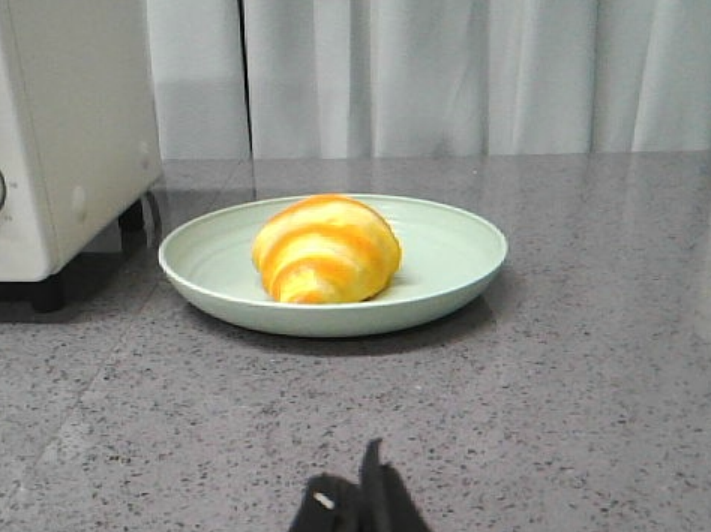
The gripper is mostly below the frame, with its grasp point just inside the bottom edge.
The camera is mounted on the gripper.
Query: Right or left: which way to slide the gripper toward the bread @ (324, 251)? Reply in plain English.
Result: The side of the gripper that the bread @ (324, 251) is on is the left.
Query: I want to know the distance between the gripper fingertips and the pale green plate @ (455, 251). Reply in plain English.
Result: Distance from the fingertips to the pale green plate @ (455, 251): 35.2 cm.
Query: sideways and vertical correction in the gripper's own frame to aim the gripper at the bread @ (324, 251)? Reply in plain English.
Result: Aligning the claw with the bread @ (324, 251) in the gripper frame takes 1.4 cm to the left and 2.5 cm down.
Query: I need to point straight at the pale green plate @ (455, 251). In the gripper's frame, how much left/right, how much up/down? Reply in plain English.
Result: The in-plane displacement from the gripper axis to the pale green plate @ (455, 251) amounts to 6.4 cm to the right and 4.4 cm down.
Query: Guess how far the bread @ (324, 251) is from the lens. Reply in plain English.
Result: The depth of the bread @ (324, 251) is 37.7 cm.
